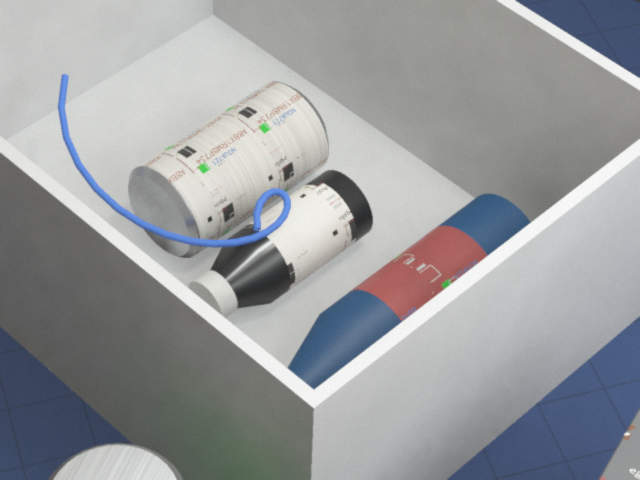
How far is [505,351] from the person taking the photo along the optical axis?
1024 mm

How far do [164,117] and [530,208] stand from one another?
26.2cm

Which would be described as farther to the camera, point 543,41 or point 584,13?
point 584,13

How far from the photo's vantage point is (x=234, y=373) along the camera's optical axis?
0.929 m

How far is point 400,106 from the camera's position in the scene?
4.015ft

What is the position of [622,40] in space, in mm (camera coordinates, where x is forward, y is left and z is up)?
(1332, -218, 144)

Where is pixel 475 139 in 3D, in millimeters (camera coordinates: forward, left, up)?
(1182, -100, 64)

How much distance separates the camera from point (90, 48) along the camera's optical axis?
1.254 m

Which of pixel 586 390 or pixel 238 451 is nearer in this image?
pixel 238 451

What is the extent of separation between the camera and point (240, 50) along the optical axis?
4.296 feet

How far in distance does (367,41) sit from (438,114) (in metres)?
0.069

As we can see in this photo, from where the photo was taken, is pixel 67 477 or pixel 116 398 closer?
pixel 67 477

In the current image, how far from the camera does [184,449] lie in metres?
1.026

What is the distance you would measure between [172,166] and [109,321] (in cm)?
15.7

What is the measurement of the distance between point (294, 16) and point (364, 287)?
254mm

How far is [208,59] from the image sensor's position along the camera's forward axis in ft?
4.272

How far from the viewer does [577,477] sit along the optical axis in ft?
3.509
